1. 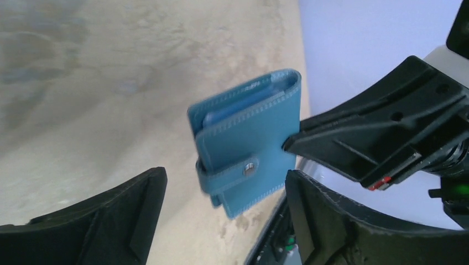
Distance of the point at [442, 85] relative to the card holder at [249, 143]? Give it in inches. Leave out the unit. 5.6
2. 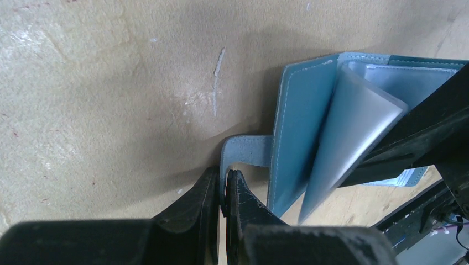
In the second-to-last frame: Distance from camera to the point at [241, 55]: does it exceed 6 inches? Yes.
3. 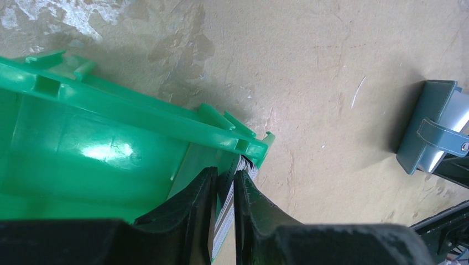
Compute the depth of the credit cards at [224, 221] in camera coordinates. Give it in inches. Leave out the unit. 5.5
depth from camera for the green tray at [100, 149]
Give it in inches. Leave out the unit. 7.0
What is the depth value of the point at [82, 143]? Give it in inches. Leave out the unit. 6.7
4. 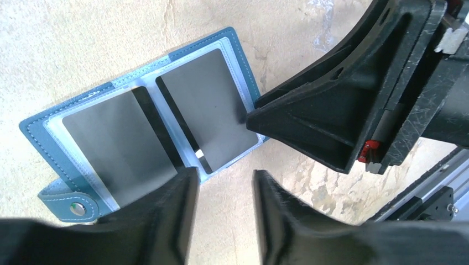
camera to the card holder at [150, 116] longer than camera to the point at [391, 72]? Yes.
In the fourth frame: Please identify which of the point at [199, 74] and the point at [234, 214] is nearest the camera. point at [199, 74]
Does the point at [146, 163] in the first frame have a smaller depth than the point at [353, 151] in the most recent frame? No.
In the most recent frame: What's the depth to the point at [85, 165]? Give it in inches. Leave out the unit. 6.2
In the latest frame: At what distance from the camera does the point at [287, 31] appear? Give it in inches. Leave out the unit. 8.5
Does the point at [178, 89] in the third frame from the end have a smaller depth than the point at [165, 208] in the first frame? Yes.
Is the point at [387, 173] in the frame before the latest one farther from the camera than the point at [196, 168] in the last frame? Yes.
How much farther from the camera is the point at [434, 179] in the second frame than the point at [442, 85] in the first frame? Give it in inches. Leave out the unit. 7.4
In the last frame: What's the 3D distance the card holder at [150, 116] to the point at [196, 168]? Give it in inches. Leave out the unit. 2.0
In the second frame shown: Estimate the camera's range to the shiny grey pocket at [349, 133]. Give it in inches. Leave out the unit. 5.1
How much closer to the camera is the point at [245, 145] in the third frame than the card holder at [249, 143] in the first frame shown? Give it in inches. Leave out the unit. 1.0
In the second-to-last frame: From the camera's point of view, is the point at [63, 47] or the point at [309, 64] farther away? point at [309, 64]
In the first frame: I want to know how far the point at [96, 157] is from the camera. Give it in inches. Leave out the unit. 7.8
